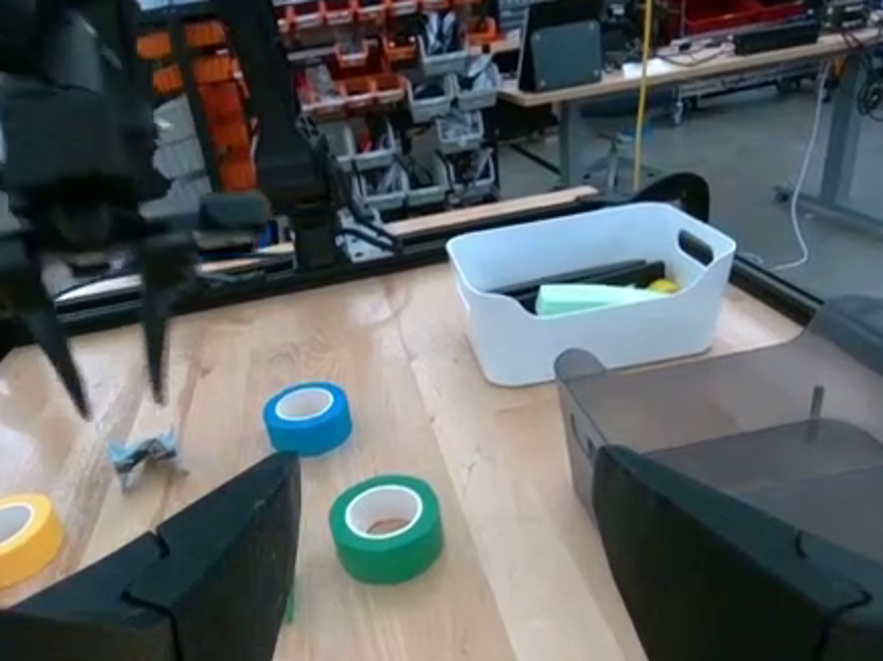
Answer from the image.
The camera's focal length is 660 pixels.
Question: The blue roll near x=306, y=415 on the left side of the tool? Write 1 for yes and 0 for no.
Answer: 1

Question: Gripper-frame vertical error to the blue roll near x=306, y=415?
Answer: The gripper should go 0.146 m down.

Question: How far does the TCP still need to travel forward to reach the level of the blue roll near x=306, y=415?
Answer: About 0.333 m, forward only.

